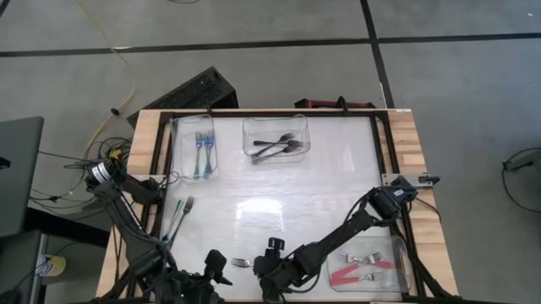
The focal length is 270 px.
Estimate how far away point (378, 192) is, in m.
0.698
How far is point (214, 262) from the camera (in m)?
0.665
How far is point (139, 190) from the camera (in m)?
0.845
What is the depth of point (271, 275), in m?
0.691
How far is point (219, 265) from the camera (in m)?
0.666
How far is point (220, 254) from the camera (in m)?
0.673
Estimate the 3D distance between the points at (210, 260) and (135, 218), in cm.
20.8
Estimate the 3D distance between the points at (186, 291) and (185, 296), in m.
0.010
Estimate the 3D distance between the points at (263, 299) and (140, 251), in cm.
38.5
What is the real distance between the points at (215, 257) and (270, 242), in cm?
22.1
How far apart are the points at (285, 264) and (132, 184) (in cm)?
48.8
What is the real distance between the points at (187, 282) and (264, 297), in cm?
26.0
